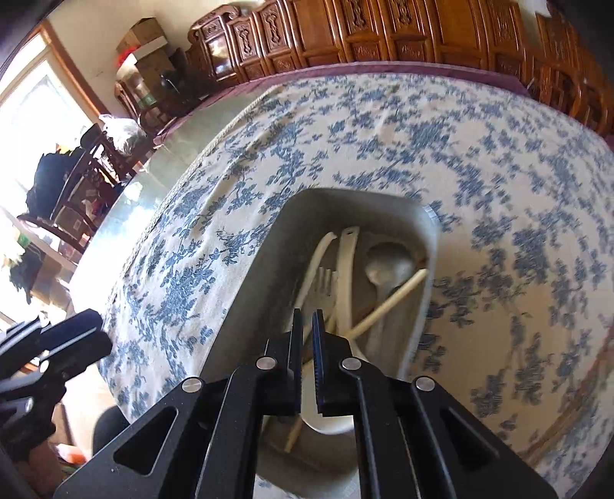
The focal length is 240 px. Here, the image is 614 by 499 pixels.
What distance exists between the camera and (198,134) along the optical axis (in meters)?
0.533

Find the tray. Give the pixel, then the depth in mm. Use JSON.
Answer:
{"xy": [246, 292], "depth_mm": 168}

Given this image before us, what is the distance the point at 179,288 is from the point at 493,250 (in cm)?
34.3

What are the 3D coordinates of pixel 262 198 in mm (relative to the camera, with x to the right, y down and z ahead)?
(-55, -77, 291)

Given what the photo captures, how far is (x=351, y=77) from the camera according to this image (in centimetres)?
44.3

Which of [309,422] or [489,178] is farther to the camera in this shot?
[489,178]

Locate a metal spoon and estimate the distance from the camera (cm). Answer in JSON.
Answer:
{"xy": [388, 261], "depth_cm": 19.2}

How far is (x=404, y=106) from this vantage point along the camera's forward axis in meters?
0.316

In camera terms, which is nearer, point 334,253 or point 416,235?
point 416,235

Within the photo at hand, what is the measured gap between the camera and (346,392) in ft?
0.226

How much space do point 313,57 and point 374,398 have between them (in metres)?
1.402

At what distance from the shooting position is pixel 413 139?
0.875 feet

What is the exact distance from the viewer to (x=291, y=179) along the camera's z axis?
29.2cm

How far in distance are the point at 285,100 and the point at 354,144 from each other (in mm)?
276

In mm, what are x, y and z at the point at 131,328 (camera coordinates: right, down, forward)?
(-245, 97, 256)

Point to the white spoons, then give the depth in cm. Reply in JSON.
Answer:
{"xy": [347, 269], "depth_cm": 17.8}

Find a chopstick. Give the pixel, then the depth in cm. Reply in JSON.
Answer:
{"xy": [392, 303], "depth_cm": 16.0}

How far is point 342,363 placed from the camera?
80mm

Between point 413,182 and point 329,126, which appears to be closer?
point 413,182

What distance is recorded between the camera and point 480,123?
9.76 inches
